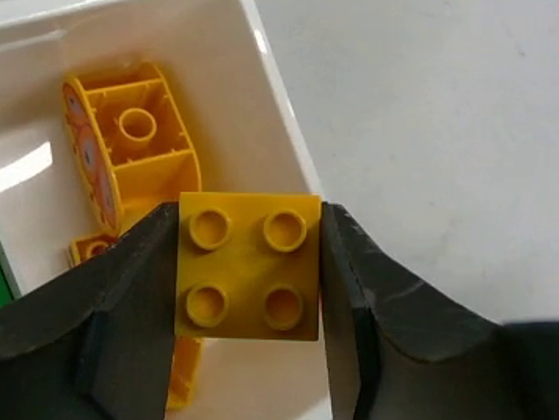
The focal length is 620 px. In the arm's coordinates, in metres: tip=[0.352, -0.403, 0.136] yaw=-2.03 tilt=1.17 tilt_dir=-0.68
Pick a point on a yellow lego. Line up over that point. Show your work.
Yellow lego: at (247, 250)
Spot straight below the gripper: (260, 217)
Gap right in the image ≈ -0.008 m
Gap up in the image ≈ -0.009 m
Image right, in the arm's axes = (cos(yaw), sin(yaw)) = (cos(-2.03), sin(-2.03)) = (-0.443, -0.896)
Image up, in the arm's axes = (-sin(yaw), cos(yaw)) = (0.896, -0.443)
Move = gap right × image right + gap up × image up = -0.008 × (-0.443, -0.896) + (-0.009) × (0.896, -0.443) = (-0.005, 0.011) m
New position = tip + move = (0.352, -0.403) + (-0.005, 0.011) = (0.347, -0.392) m
Distance to move = √((-0.005)² + 0.011²) = 0.012 m
Lined up before moving (within 0.02 m)? 0.012 < 0.02, so yes
